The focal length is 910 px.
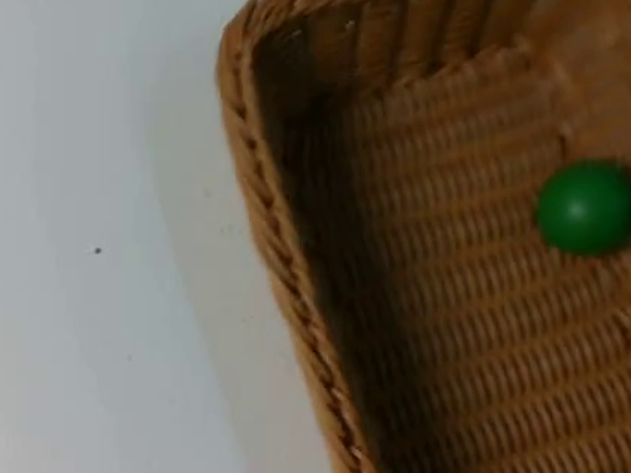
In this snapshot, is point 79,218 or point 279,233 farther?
point 79,218

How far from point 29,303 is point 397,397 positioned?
0.561 ft

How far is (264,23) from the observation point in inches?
14.75

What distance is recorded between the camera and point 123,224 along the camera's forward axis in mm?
419

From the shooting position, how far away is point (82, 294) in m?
0.409

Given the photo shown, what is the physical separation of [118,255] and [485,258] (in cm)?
17.1

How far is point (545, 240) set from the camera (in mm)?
432

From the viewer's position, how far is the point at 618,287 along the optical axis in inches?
17.31

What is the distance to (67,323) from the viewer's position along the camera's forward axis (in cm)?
40.5

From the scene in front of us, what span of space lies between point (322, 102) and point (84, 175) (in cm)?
11.6

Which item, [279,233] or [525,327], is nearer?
[279,233]

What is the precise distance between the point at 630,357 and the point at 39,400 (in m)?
0.271

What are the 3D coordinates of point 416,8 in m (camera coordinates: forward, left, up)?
(0.402, -0.043, 0.098)

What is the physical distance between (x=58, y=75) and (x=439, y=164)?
0.602 ft

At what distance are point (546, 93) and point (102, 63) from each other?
21.2cm

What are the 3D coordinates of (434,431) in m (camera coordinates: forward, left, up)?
(0.411, -0.054, -0.088)

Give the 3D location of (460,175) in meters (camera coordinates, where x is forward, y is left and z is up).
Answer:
(0.441, -0.069, 0.029)

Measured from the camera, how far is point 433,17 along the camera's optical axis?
41.2cm

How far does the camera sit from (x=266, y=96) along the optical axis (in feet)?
1.301

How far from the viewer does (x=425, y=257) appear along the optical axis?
429 mm

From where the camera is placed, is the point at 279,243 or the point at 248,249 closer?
the point at 279,243
